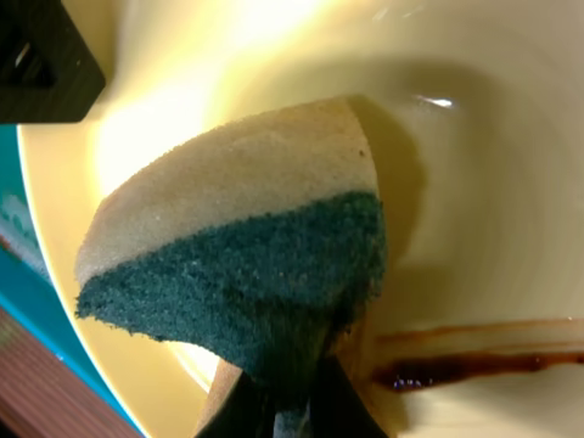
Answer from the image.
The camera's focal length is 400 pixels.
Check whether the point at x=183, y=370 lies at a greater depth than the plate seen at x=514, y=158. yes
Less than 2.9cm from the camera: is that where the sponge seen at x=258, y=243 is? no
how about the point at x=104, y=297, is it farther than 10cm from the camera no
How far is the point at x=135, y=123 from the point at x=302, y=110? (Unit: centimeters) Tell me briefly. A string stretched from the point at x=135, y=123 to the point at x=302, y=110 would measure 5.3cm.
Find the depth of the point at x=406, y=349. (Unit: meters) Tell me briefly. The point at x=406, y=349 sits 0.097m from the camera.
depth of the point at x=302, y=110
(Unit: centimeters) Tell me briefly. Along the camera's viewing axis, the point at x=302, y=110 is 8.3cm out.
